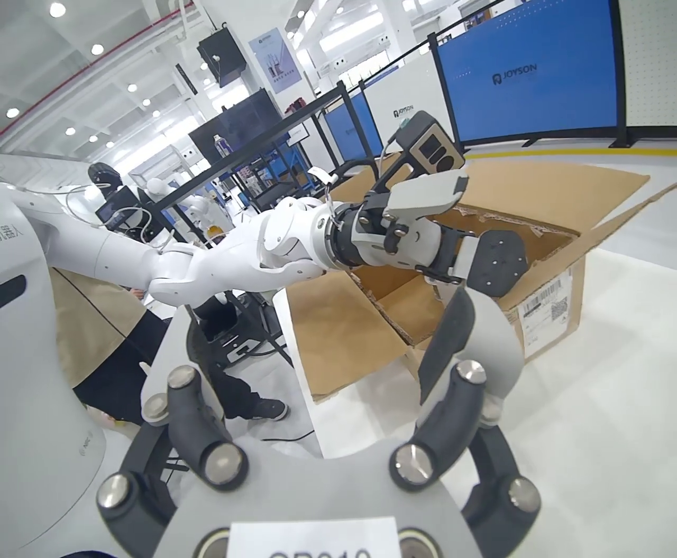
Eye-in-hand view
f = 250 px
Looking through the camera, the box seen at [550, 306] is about 12 in away.
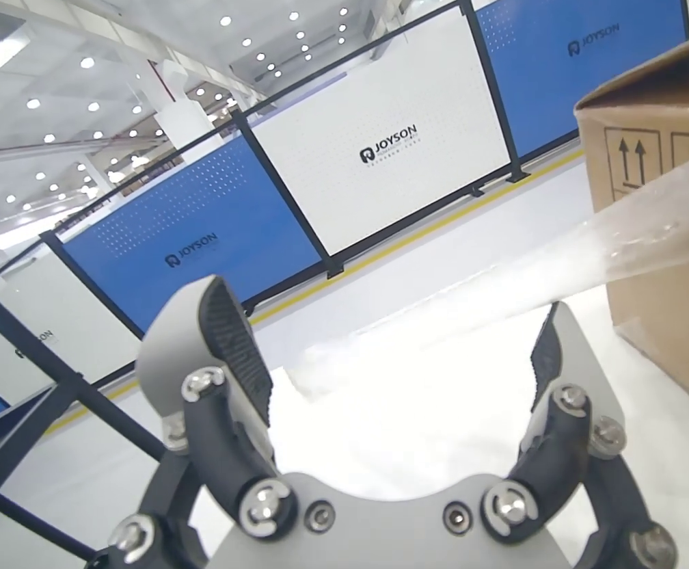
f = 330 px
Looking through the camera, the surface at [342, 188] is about 86 in away.
